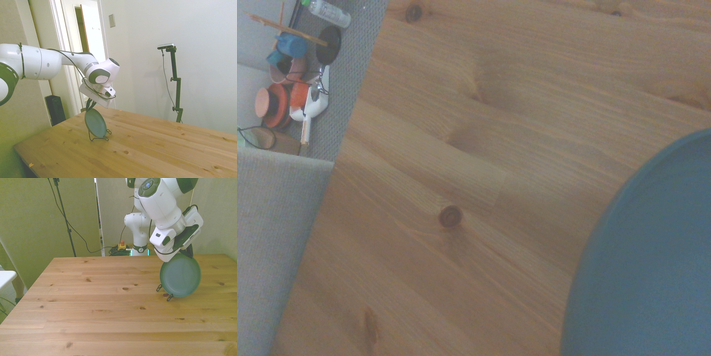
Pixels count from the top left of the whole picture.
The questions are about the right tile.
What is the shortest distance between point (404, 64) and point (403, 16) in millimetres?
54

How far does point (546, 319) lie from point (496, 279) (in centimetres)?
5.3

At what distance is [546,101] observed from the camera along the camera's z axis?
1.188 ft

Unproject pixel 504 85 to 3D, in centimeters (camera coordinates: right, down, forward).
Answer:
(2.9, -8.5, 39.0)

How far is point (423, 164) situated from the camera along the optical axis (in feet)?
1.441

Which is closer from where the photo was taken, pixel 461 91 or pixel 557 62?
pixel 557 62

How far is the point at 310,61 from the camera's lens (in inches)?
78.28

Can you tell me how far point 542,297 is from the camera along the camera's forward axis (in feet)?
1.129

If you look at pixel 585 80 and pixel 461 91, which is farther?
pixel 461 91

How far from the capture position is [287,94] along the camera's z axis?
77.52 inches

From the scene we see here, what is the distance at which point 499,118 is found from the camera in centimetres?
38.9

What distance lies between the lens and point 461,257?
396 millimetres

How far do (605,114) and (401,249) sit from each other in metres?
0.233

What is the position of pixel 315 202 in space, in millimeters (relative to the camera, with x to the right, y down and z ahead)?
(-197, 24, 565)

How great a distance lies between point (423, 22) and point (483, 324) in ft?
0.987

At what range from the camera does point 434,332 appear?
15.98 inches
